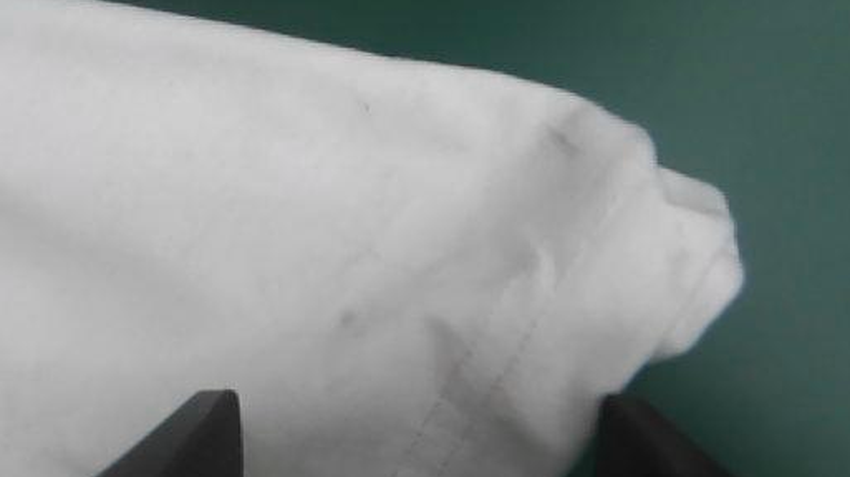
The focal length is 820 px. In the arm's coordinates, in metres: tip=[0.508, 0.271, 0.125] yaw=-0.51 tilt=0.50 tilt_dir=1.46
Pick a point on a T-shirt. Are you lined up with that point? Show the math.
T-shirt: at (297, 244)
Going straight down, the gripper lands at: (451, 423)
Gap right in the picture ≈ -0.026 m
Gap up in the picture ≈ 0.032 m
Picture right, in the arm's axes = (cos(yaw), sin(yaw)) = (cos(-0.51), sin(-0.51)) = (0.873, -0.488)
Picture up, in the arm's axes = (-sin(yaw), cos(yaw)) = (0.488, 0.873)
Move = gap right × picture right + gap up × picture up = -0.026 × (0.873, -0.488) + 0.032 × (0.488, 0.873) = (-0.007, 0.041) m
New position = tip + move = (0.508, 0.271) + (-0.007, 0.041) = (0.501, 0.312) m
Length of the move = √((-0.007)² + 0.041²) = 0.042 m
Lined up (within 0.02 m)? 0.042 ≥ 0.02, so no
